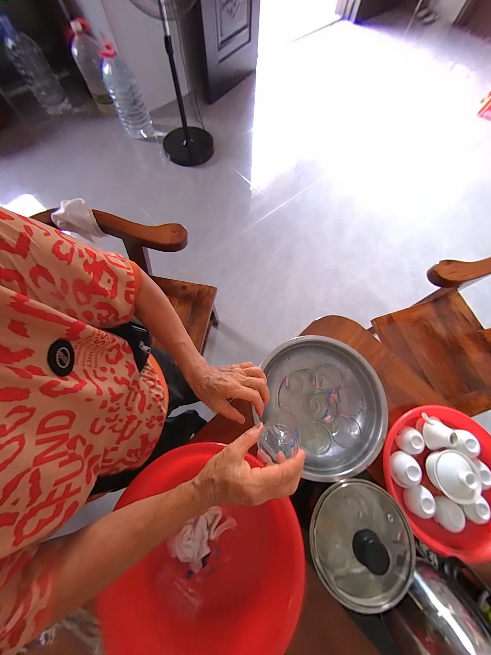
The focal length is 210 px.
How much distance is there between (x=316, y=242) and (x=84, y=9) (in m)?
2.173

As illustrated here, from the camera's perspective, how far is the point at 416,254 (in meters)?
1.557

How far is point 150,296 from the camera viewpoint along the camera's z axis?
0.331m

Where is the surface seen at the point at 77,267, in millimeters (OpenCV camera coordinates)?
(-182, -65, 226)

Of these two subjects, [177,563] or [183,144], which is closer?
[177,563]

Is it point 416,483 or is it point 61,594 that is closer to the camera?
point 61,594

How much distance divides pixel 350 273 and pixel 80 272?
1.565 metres

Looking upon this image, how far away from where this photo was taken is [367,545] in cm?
30.2

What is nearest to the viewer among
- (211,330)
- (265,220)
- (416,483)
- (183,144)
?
(416,483)

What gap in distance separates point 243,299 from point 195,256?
1.526 feet

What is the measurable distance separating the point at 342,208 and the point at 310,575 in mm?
1960

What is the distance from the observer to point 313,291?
140.4 centimetres

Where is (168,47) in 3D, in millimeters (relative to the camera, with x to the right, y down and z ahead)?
(-466, -1690, 1261)

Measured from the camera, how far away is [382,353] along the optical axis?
50.7 cm

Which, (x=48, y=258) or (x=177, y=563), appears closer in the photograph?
(x=48, y=258)

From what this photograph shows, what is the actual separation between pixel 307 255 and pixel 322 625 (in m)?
1.559

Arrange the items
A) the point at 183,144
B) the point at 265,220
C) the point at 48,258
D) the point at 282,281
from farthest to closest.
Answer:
the point at 183,144 > the point at 265,220 > the point at 282,281 > the point at 48,258

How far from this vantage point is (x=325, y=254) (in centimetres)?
152.7

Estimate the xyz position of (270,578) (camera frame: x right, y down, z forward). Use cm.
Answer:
(4.2, 41.7, 34.8)

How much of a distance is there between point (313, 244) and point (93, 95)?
7.471ft

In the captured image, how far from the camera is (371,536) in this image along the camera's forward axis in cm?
31.2

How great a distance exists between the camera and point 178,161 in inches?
73.45

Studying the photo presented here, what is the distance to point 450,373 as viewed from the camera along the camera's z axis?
0.841 meters
